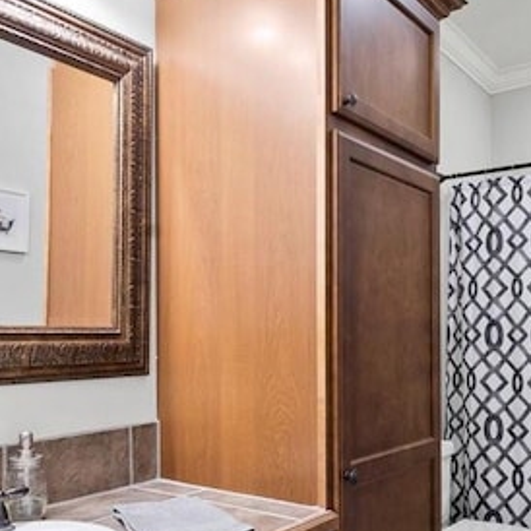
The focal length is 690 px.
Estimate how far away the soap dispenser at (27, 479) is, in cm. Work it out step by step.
Opposite edges: (22, 431), (31, 520)
Physical size ~ 18.0 cm
Size in the image = sqrt((31 - 22)**2 + (520 - 431)**2) = 89 px
Distance from the camera = focal length * physical size / size in the image = 690 * 18.0 / 89 = 139.6 cm
